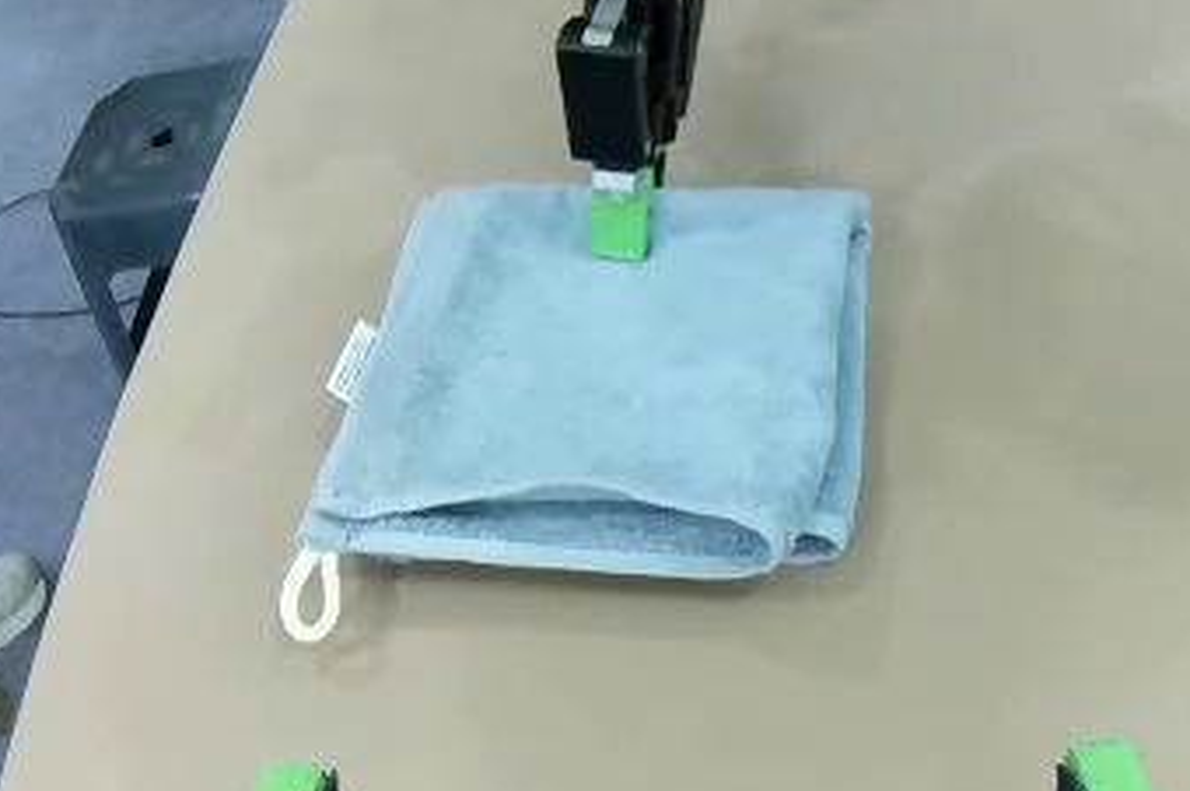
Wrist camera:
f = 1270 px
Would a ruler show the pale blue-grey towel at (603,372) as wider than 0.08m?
yes
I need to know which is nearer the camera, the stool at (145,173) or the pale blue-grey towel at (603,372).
the pale blue-grey towel
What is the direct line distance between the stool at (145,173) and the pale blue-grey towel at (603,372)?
111.1cm
